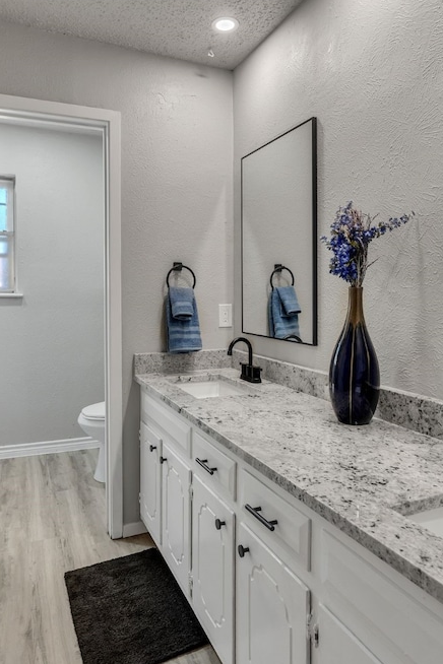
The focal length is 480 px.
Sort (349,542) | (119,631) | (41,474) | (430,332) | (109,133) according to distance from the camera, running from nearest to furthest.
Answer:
1. (349,542)
2. (430,332)
3. (119,631)
4. (109,133)
5. (41,474)

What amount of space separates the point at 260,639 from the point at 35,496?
2.15 metres

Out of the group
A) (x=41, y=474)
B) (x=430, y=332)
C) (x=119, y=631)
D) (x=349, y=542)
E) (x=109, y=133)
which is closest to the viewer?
(x=349, y=542)

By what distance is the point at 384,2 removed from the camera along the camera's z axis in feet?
5.30

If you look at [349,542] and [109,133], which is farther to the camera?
[109,133]

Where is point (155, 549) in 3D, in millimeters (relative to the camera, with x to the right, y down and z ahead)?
(-331, 1095, 2441)

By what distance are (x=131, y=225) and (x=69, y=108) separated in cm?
64

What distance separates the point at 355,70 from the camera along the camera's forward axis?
1.77 meters

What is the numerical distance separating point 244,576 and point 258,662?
210 millimetres

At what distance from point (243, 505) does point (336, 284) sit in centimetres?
97

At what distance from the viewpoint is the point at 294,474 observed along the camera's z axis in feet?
3.73

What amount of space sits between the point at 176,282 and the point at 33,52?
4.32ft

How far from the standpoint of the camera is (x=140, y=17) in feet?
7.18

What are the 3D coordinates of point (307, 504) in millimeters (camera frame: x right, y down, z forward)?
(183, 368, 1045)

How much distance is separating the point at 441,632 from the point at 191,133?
249 cm

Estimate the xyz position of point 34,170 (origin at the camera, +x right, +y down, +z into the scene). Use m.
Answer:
(-1.44, -1.25, 3.63)

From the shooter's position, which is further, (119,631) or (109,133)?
(109,133)

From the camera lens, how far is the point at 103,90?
2.41 meters

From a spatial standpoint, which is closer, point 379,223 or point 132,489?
point 379,223

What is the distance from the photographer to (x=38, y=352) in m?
3.73

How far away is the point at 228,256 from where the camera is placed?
9.05 ft

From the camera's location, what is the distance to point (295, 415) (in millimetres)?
1703

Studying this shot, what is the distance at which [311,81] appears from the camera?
203 centimetres
